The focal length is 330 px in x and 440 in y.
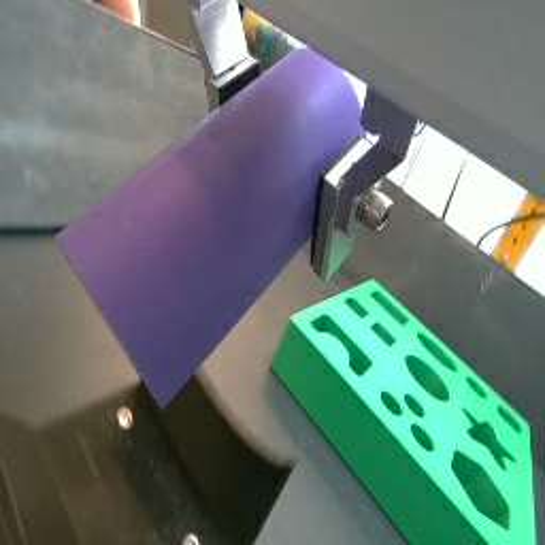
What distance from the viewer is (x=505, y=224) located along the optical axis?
20.16 inches

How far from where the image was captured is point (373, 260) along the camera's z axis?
1.870ft

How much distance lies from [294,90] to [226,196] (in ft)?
0.14

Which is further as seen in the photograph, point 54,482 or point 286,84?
point 54,482

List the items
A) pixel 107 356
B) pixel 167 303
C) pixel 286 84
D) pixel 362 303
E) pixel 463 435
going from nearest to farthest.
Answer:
pixel 167 303
pixel 286 84
pixel 107 356
pixel 463 435
pixel 362 303

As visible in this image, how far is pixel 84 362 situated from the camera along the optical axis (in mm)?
247

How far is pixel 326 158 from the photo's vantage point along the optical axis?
12.3 centimetres

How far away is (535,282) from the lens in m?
0.54

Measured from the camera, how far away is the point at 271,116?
11.6 centimetres

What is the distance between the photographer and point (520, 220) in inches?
19.61

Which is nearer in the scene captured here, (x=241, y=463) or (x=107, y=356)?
(x=241, y=463)

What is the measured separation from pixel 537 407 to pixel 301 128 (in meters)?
0.52

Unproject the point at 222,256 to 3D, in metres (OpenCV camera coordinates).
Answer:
(-0.013, -0.004, 0.102)

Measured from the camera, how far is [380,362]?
1.101 feet

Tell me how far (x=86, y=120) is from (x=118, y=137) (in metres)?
0.04

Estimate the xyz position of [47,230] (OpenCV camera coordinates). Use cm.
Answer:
(-21.5, -3.1, 32.4)

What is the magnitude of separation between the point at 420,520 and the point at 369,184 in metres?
0.24

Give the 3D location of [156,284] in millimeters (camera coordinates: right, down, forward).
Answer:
(-31, 2, 93)

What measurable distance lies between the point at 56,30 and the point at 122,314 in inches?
15.11

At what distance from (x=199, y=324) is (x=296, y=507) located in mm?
192

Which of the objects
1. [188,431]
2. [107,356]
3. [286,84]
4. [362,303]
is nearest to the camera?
[286,84]

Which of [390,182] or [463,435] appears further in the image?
[390,182]

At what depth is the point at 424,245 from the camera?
0.53 metres
